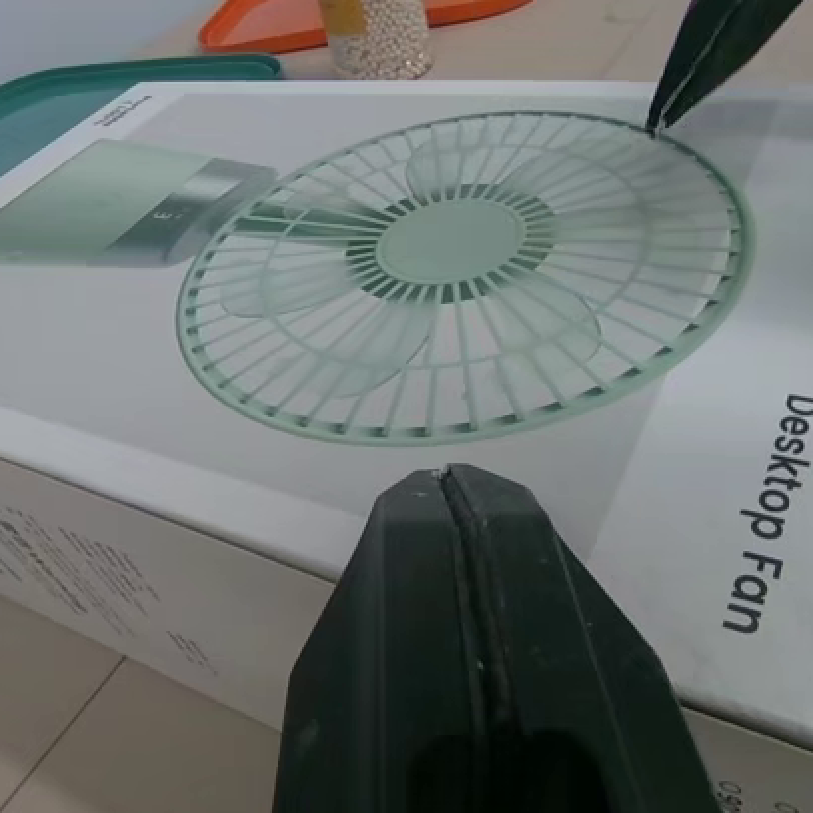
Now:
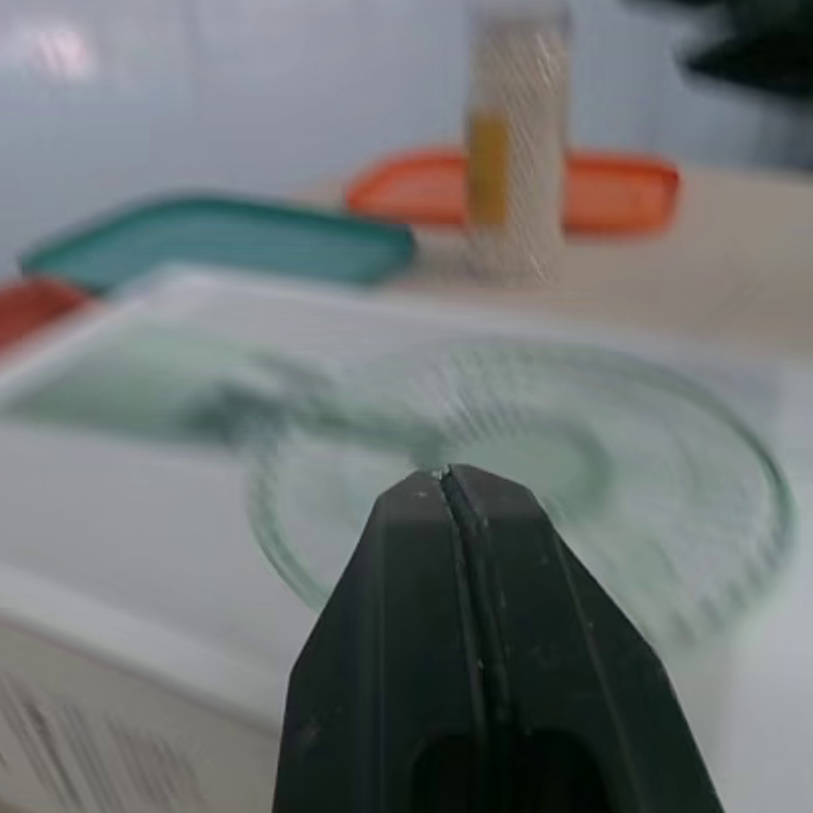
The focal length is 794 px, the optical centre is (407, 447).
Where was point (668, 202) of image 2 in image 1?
out of view
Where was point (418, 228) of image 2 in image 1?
[278, 55]
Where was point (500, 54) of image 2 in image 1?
out of view
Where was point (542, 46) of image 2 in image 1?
out of view
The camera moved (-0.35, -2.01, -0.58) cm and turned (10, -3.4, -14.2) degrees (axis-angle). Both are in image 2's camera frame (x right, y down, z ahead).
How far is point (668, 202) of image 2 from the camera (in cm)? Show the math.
In image 1: out of view, so can't triangulate
Estimated depth ≈ 69.5 cm
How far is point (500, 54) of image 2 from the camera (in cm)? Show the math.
In image 1: out of view, so can't triangulate
Estimated depth ≈ 43.3 cm
